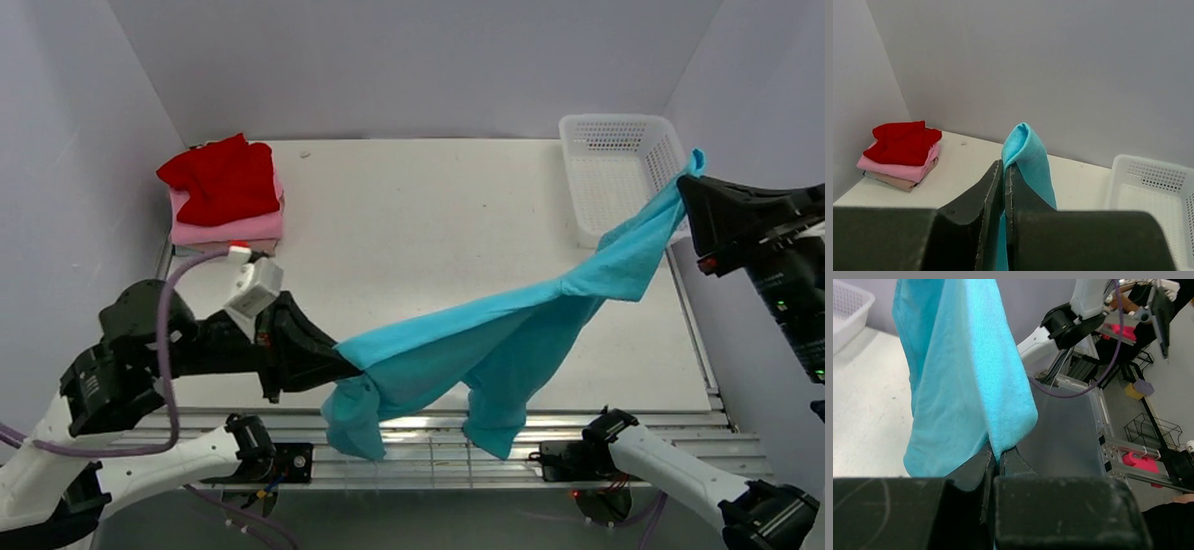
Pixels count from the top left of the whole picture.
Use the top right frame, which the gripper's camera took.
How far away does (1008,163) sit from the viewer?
138 millimetres

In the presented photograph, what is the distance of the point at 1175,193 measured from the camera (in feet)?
2.569

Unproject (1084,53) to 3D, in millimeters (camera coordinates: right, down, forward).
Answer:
(205, -239, 718)

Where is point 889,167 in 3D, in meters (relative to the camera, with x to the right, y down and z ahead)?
(-0.441, 0.112, 0.880)

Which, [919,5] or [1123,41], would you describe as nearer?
[1123,41]

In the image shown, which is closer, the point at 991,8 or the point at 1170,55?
the point at 1170,55

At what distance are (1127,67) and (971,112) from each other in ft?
2.036

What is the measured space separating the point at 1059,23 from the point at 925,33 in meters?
0.491

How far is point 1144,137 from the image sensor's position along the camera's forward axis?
794 mm

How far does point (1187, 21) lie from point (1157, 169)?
43.4cm

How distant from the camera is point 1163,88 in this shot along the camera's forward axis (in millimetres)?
686

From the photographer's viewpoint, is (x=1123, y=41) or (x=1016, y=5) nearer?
(x=1123, y=41)

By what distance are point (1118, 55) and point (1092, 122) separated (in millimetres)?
242

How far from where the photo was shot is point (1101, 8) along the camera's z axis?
63.3 centimetres

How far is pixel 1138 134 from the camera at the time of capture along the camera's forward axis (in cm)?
79.5

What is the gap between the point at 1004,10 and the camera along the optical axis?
0.737 m

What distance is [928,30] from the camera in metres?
0.884
